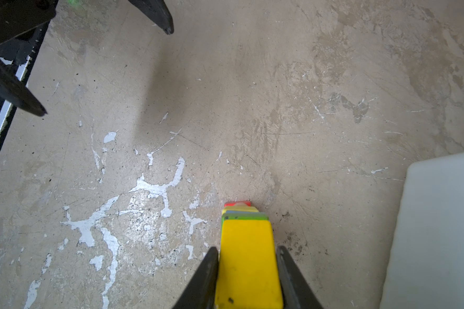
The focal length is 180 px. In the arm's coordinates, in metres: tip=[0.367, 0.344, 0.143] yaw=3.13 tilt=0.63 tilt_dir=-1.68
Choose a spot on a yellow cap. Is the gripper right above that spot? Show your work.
Yellow cap: pixel (247, 262)
Going straight down, the gripper lands at: (244, 257)
Error right in the image ≈ 0.001 m
Error up in the image ≈ -0.001 m
Image right, in the arm's axes = (cos(yaw), sin(yaw)) = (cos(3.13), sin(3.13)) = (-1.000, 0.012)
Image up, in the arm's axes = (-sin(yaw), cos(yaw)) = (-0.012, -1.000)
Move = error right × image right + error up × image up = 0.001 × (-1.000, 0.012) + (-0.001) × (-0.012, -1.000) = (-0.001, 0.001) m
Target = tip + move = (0.367, 0.344) + (-0.001, 0.001) = (0.366, 0.345) m
Distance to move = √((-0.001)² + 0.001²) = 0.001 m
Lined up (within 0.02 m)? 0.001 < 0.02, so yes
